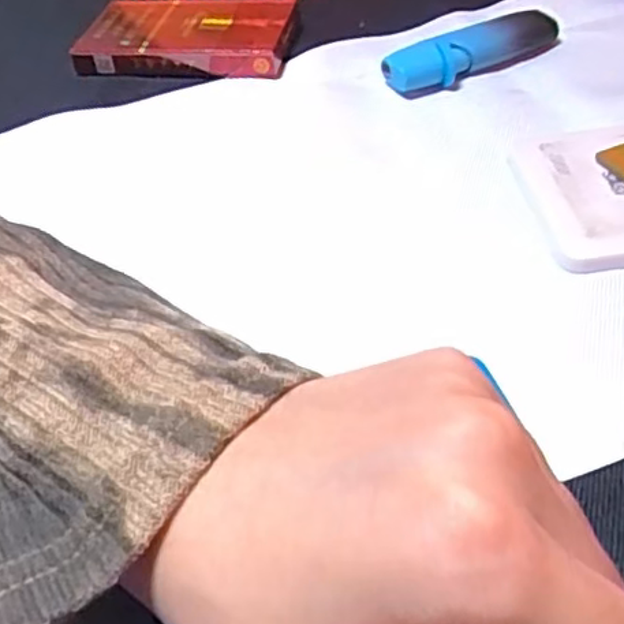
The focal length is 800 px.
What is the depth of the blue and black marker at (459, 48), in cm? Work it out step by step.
Edges: (386, 82), (558, 24)
Real span across the view ~ 8.0 cm
Span in pixels = sqrt((558 - 386)**2 + (82 - 24)**2) = 182 px
Depth = focal length * real span / span in pixels = 800 * 8.0 / 182 = 35.2 cm
